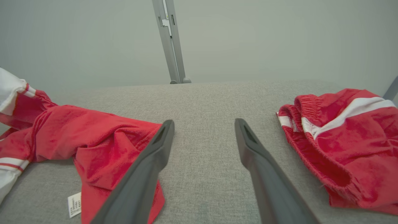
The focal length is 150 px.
Q1. For this image, determine the depth of the spot at pixel (80, 47). [cm] Round it. Digits only.
A1. 68

Q2. distance camera the spot at pixel (99, 94)
[cm] Round it. Digits only.
A2. 40

Q3. Which is at less depth: the grey metal post at (169, 40) or the spot at pixel (335, 126)?
A3. spot at pixel (335, 126)

Q4. Checking: how far is the grey metal post at (169, 40) from the spot at pixel (222, 148), in cm? Round it. Digits only.
A4. 56

Q5. Need the closer of the spot at pixel (317, 68) and the spot at pixel (222, 148) to the camera.
A5. spot at pixel (222, 148)

